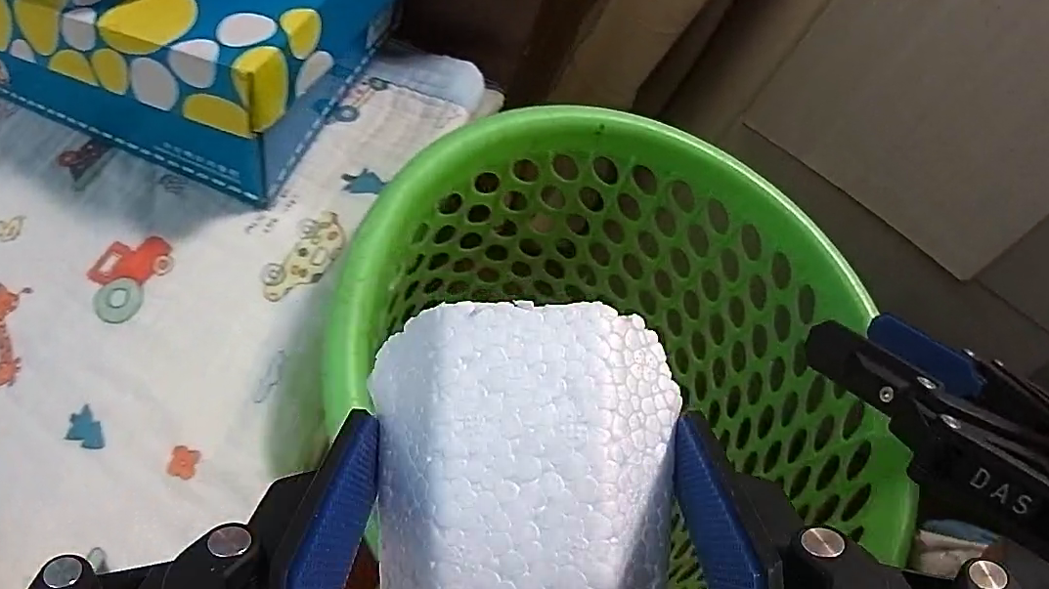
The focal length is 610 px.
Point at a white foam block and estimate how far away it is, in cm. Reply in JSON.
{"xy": [525, 421], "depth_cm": 10.8}
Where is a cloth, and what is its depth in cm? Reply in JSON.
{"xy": [53, 416], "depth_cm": 17.6}
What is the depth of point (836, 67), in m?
0.500
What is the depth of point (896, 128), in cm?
51.3
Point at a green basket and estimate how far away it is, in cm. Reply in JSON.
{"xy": [552, 205], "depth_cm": 31.9}
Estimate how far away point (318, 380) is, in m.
0.217
